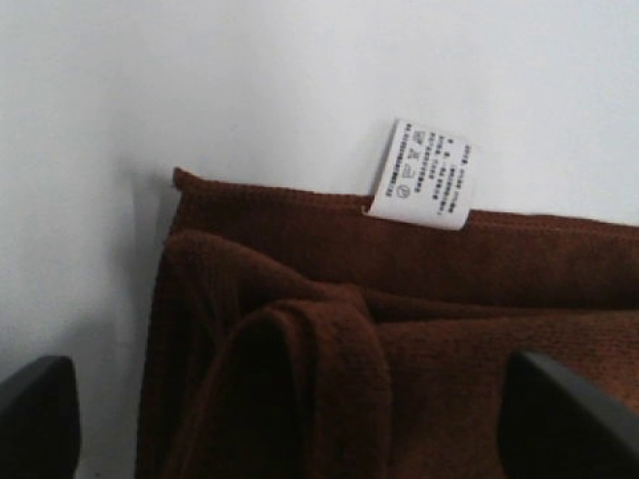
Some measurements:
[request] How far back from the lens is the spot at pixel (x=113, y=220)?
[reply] The spot at pixel (x=113, y=220) lies at roughly 16.6 cm from the camera.
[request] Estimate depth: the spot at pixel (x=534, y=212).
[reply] The distance from the camera to the spot at pixel (x=534, y=212) is 20.1 cm.
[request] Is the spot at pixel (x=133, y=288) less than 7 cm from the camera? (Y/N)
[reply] N
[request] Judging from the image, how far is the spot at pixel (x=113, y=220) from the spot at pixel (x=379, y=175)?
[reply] The 3D distance between the spot at pixel (x=113, y=220) and the spot at pixel (x=379, y=175) comes to 7.5 cm.
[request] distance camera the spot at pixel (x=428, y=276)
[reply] The camera is separated from the spot at pixel (x=428, y=276) by 18.6 cm.
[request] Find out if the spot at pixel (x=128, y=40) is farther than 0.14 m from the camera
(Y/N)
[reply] Y
